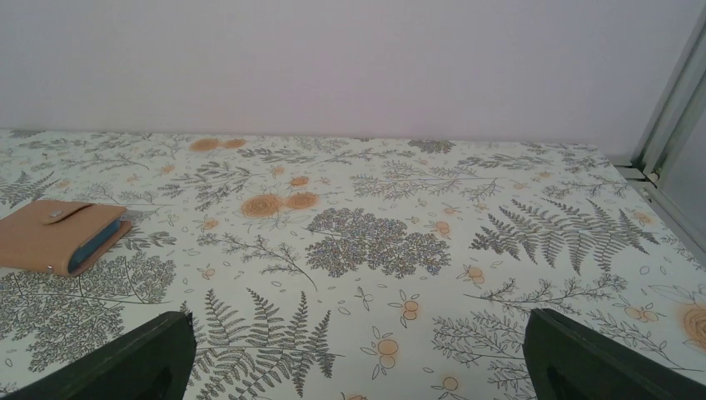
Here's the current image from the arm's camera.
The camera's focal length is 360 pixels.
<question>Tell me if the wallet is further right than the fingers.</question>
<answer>No</answer>
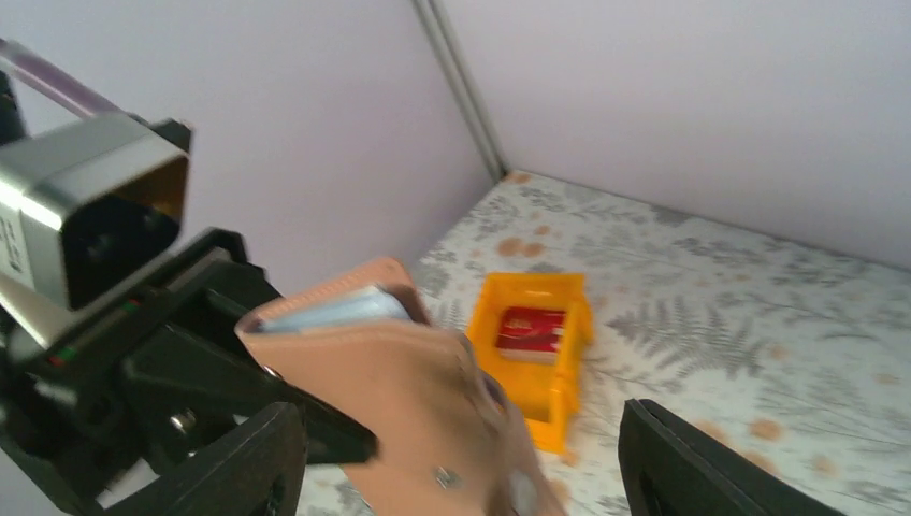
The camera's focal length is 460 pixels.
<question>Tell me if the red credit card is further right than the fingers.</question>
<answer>Yes</answer>
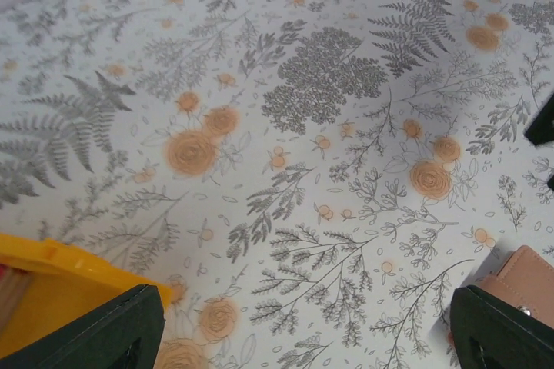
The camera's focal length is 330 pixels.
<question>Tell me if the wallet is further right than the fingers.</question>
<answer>Yes</answer>
